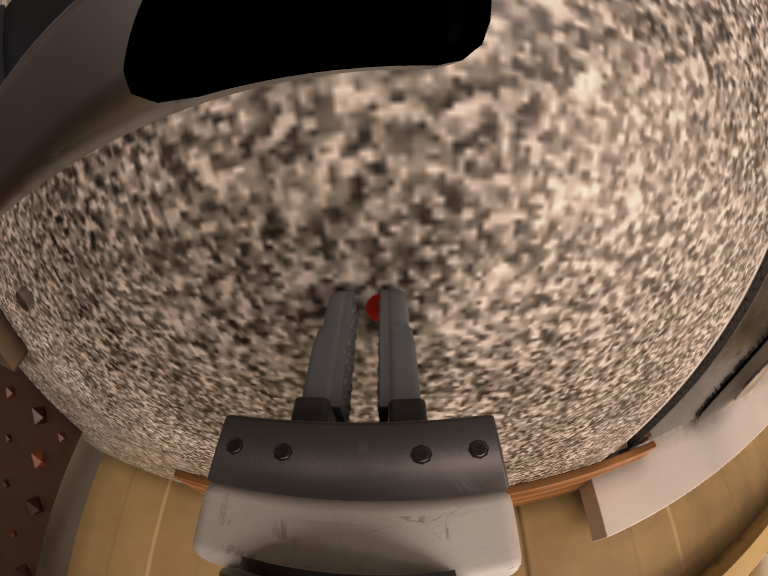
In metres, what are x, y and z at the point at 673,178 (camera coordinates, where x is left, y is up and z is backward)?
(-0.136, 0.051, -0.088)

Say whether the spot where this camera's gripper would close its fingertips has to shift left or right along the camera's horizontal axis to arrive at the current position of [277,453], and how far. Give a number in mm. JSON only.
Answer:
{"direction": "left", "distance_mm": 18}

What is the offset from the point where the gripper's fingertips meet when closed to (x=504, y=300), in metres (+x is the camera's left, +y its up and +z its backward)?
(-0.062, 0.002, -0.001)

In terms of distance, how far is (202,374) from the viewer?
17.0 centimetres

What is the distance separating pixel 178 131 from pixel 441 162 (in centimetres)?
9.7

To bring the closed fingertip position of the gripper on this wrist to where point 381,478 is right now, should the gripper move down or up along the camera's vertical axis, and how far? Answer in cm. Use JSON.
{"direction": "down", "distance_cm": 3.3}

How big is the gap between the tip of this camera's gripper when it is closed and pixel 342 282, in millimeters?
15

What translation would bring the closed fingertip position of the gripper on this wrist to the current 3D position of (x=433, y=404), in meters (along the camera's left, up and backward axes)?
(-0.039, -0.068, -0.053)

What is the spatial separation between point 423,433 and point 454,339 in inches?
3.44

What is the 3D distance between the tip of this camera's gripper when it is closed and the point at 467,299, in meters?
0.04

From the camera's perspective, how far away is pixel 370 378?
0.542 ft

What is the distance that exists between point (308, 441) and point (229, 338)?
10.8 centimetres

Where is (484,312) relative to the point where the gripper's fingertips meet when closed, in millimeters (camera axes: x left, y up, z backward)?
(-54, -4, -5)

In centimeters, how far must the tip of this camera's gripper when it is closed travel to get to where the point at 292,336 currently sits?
4.5

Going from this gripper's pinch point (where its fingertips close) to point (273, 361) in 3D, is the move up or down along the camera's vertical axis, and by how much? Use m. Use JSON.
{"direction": "down", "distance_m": 0.034}

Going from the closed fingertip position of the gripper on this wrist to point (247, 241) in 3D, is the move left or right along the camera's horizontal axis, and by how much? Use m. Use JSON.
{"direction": "left", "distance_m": 0.048}

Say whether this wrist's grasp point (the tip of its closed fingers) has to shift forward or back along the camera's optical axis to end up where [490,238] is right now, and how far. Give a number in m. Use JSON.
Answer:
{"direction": "back", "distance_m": 0.018}

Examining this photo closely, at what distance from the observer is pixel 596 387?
0.18 meters

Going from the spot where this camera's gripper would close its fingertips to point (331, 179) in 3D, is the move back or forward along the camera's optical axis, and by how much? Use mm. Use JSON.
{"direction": "back", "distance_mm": 32}

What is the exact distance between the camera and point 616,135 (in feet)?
0.27
